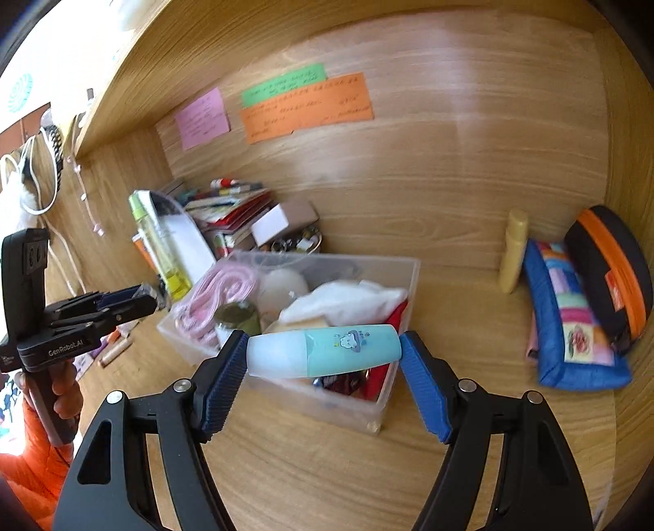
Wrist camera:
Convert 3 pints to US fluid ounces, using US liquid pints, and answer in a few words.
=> 48 US fluid ounces
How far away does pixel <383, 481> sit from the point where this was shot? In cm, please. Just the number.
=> 14.2
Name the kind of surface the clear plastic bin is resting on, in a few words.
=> A light wood-grain surface
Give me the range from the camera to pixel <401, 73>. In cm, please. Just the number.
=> 21.1
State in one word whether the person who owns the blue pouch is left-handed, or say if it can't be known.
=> Unknown
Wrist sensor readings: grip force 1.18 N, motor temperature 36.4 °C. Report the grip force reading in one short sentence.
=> The grip force is 1.18 N.
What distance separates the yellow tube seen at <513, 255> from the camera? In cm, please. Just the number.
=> 22.6
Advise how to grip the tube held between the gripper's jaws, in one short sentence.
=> Hold it gently around the middle so it doesn't get squeezed or slip.
